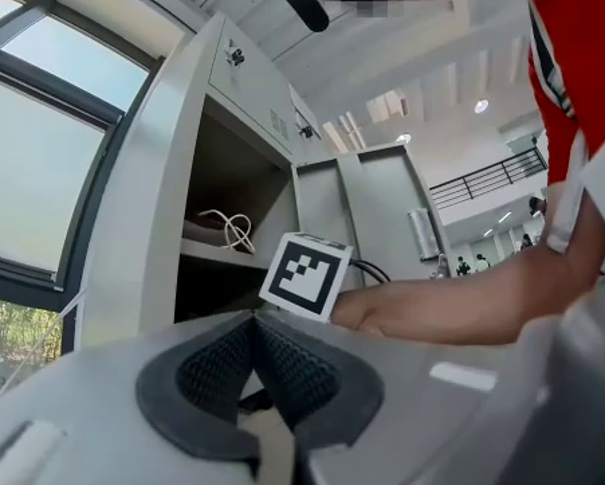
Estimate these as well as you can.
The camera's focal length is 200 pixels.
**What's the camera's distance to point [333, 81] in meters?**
I'd say 1.662 meters.

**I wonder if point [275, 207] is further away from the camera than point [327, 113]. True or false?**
False

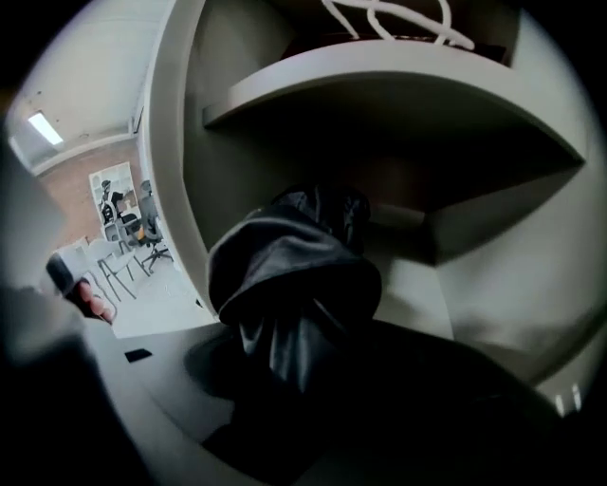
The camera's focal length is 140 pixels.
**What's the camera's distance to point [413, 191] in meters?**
I'd say 0.310 meters.

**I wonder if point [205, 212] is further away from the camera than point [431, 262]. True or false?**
False

